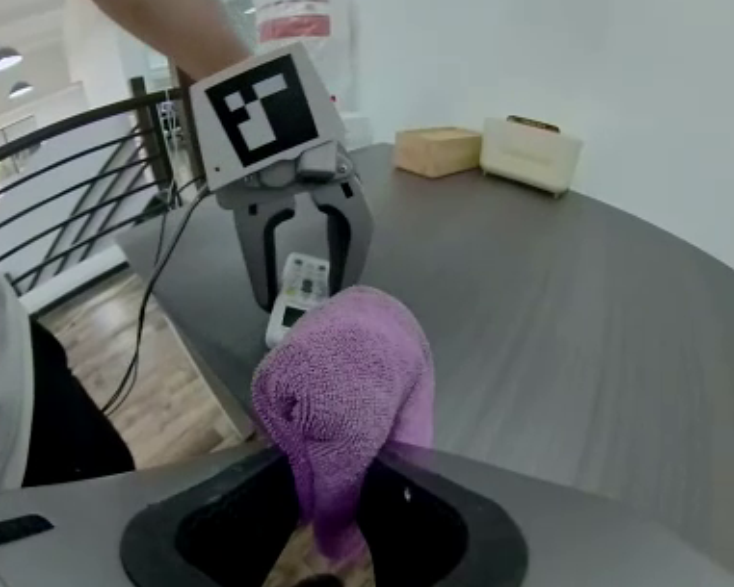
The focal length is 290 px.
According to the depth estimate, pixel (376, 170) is 635 mm from the camera.
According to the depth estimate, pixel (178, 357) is 1103 mm from the camera.
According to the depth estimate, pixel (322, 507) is 91 mm from the camera.
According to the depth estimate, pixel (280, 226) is 406 mm from the camera.
